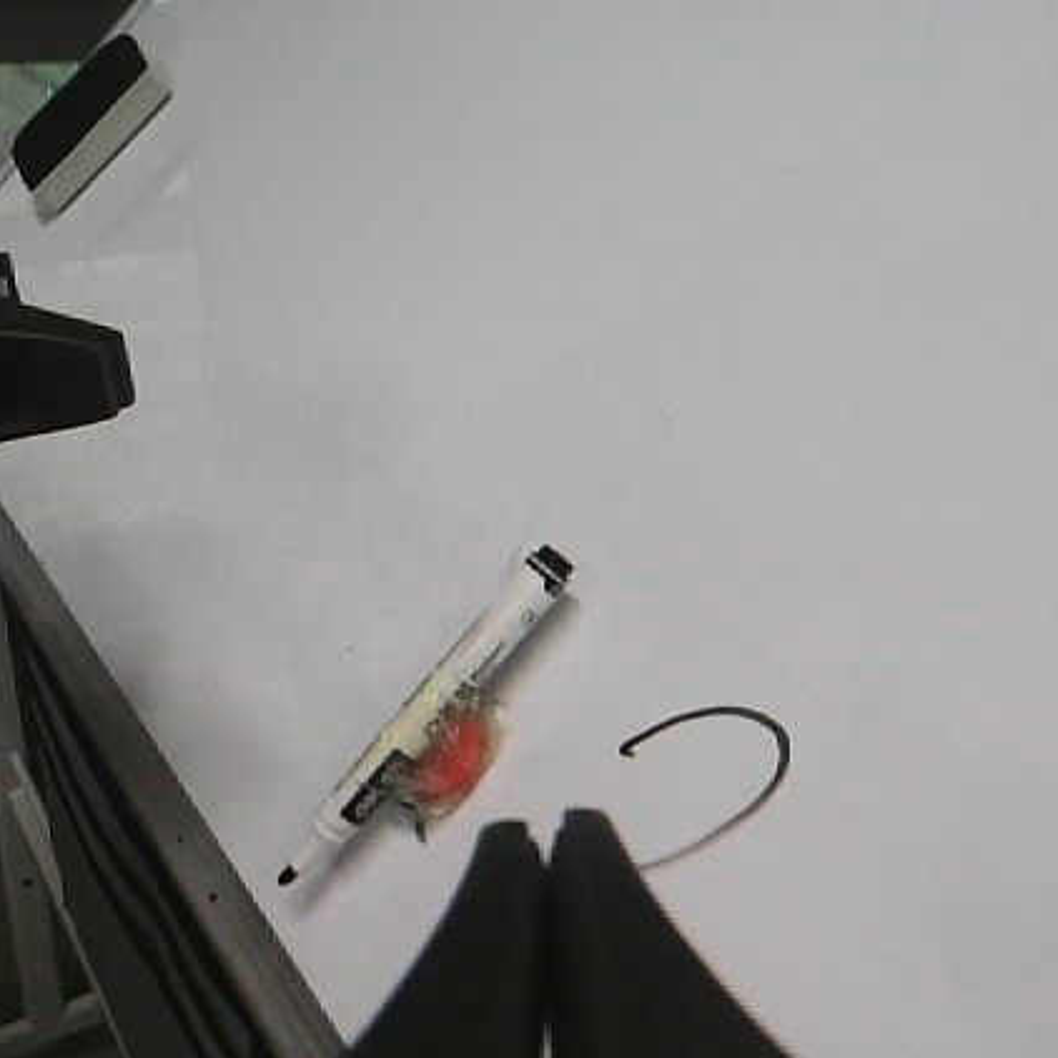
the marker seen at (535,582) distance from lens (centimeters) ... 37.6
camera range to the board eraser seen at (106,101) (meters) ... 0.746
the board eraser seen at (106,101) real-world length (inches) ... 4.2
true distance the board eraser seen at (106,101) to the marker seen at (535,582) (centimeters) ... 53.7
